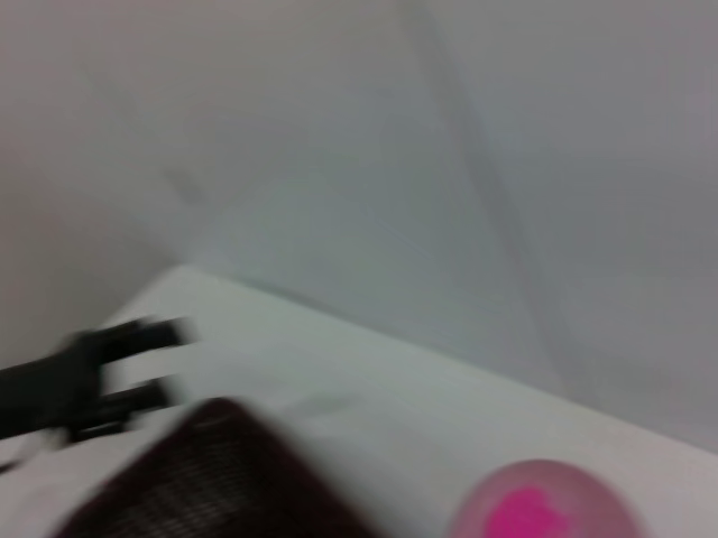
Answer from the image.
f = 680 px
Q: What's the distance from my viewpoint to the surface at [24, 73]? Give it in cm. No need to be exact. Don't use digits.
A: seventy-three centimetres
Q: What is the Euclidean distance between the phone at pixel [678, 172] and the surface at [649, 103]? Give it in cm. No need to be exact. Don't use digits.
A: phone not visible
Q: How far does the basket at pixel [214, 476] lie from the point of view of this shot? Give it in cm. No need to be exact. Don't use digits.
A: fifty-eight centimetres
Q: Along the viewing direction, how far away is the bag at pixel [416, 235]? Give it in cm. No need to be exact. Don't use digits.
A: not in frame
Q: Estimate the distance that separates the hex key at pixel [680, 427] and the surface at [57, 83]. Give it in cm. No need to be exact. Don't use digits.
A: hex key not visible
